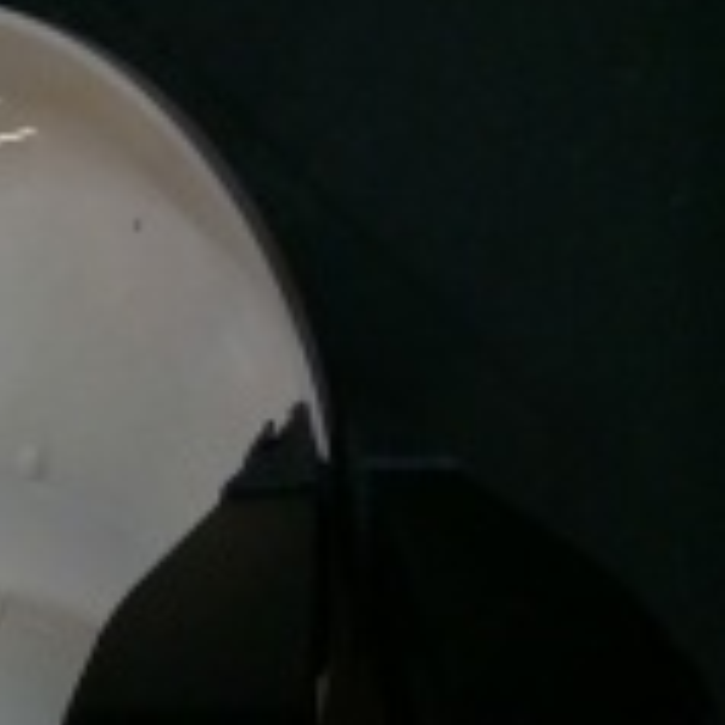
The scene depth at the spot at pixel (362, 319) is 171mm.
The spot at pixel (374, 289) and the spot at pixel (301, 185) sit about 19mm from each other.
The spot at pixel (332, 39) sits 169mm from the camera.
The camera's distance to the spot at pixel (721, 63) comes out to 163mm.
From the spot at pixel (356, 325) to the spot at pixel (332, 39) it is 38mm.
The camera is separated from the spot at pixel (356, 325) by 171mm.
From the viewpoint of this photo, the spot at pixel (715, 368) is 166mm away.
